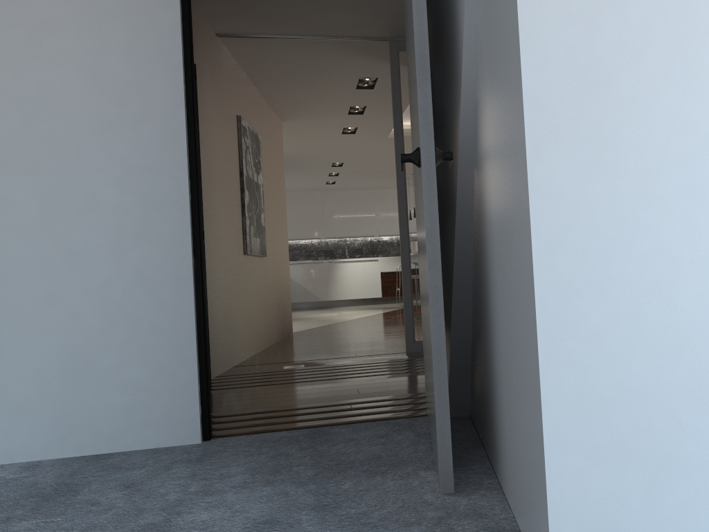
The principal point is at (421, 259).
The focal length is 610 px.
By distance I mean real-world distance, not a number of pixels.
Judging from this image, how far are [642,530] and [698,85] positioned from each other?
2.76 feet

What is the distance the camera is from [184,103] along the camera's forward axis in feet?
7.98

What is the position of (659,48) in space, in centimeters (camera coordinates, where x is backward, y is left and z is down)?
(-115, -45, -40)

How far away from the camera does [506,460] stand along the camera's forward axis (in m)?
1.61

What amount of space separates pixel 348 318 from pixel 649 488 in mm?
8192

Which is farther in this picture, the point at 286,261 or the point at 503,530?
the point at 286,261

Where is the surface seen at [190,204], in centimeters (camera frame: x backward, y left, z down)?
(-245, 93, -23)

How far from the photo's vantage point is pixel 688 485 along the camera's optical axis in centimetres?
113

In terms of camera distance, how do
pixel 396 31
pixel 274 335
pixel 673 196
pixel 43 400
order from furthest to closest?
pixel 274 335 → pixel 396 31 → pixel 43 400 → pixel 673 196

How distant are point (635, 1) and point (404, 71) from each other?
3912 millimetres

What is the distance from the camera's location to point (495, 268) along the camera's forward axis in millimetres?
1619

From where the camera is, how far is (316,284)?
12646mm

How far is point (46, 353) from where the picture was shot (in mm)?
2300

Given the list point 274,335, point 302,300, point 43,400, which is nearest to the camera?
point 43,400

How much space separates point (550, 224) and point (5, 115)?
7.23ft

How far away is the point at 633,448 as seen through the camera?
113 centimetres

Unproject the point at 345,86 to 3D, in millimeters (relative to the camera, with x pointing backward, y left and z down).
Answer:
(-6005, 751, -1712)

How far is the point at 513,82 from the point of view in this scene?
4.01 ft

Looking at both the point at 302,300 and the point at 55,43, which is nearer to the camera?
the point at 55,43

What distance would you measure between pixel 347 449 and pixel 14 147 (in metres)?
1.69

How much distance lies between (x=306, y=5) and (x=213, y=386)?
261 centimetres

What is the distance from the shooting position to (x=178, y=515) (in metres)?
1.66

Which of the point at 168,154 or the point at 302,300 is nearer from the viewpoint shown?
the point at 168,154
